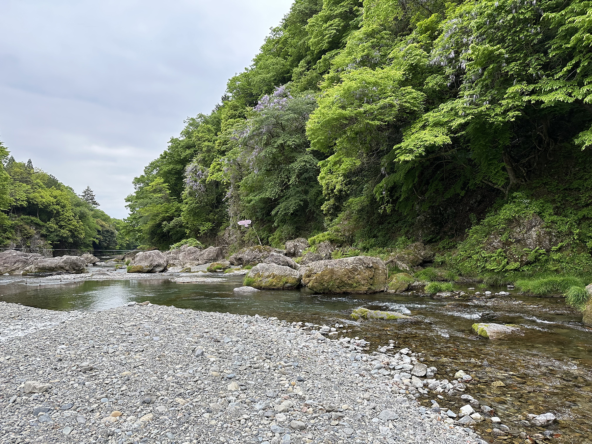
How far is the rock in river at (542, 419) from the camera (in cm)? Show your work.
Edges: (532, 422), (554, 415)
Actual size ≈ 26.0 cm
Apparent size = √((554 - 532)² + (422 - 415)²) = 23 px
Focal length ≈ 290 px
Depth = focal length × actual size / apparent size = 290 × 26.0 / 23 = 327.8 cm
